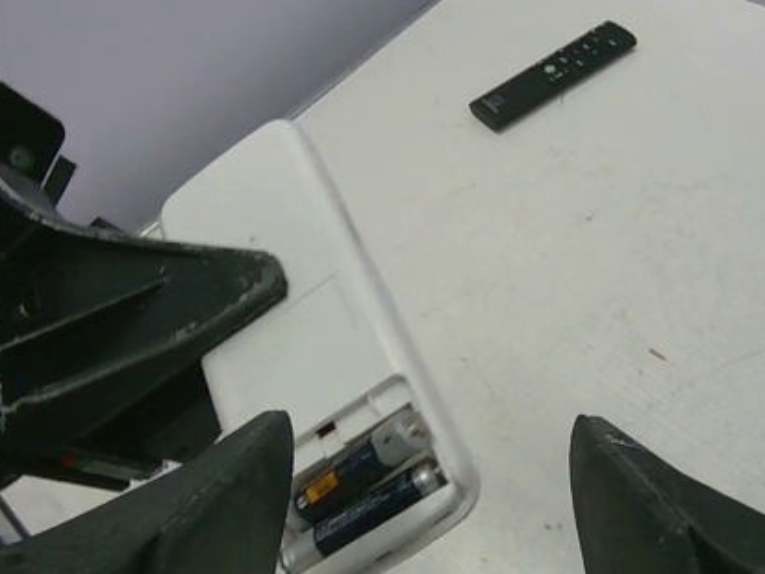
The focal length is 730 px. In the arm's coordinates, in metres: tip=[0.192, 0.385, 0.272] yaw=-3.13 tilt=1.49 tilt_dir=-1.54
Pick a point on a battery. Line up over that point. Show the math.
Battery: at (386, 450)
Going straight down, the gripper lands at: (443, 467)
Gap right in the picture ≈ -0.013 m
Gap up in the picture ≈ 0.004 m
Picture right, in the arm's axes = (cos(yaw), sin(yaw)) = (cos(-3.13), sin(-3.13)) = (-1.000, -0.012)
Picture up, in the arm's axes = (-sin(yaw), cos(yaw)) = (0.012, -1.000)
Move = gap right × picture right + gap up × picture up = -0.013 × (-1.000, -0.012) + 0.004 × (0.012, -1.000) = (0.013, -0.004) m
New position = tip + move = (0.192, 0.385) + (0.013, -0.004) = (0.205, 0.381) m
Distance to move = √(0.013² + (-0.004)²) = 0.014 m
Lined up already (within 0.02 m)? 0.014 < 0.02, so yes
